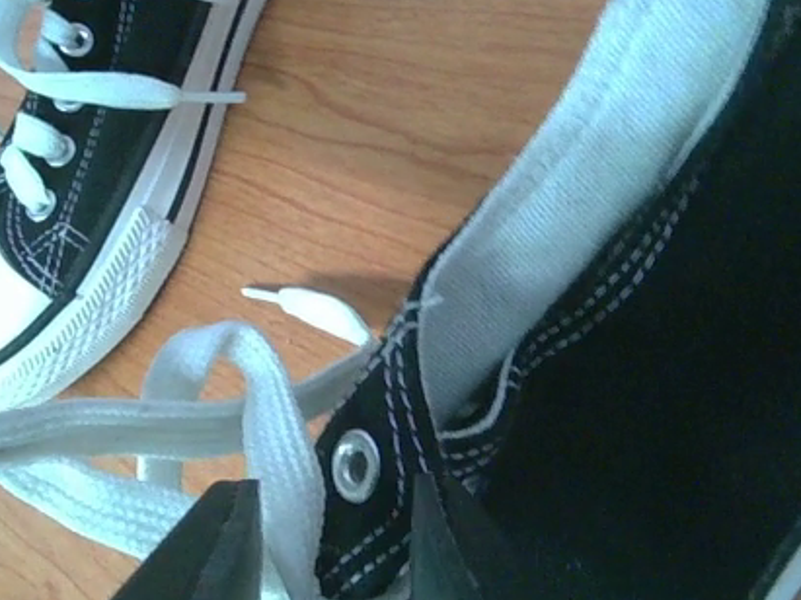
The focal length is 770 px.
Input: Which is it for the white sole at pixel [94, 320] to reach the metal eyelet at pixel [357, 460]: farther from the camera, or closer to it?
Output: Closer
Input: which side of the image does the white sole need to move toward to line up with the gripper?
Output: Right
Input: The metal eyelet is fixed in place; which horizontal direction should the white sole be shifted to reach it?
Output: Right
